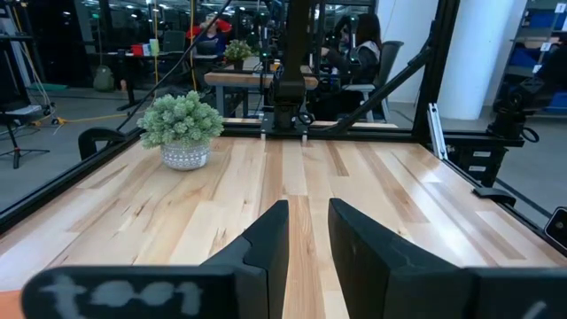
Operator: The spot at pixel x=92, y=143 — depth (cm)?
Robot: 64cm
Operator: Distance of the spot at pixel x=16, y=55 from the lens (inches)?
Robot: 134in
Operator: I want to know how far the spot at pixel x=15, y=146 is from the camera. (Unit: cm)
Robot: 275cm
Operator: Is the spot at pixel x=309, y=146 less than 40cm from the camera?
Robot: nope
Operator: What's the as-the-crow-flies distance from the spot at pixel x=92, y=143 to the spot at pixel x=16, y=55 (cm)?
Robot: 411cm
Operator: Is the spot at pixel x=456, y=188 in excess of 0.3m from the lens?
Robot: yep
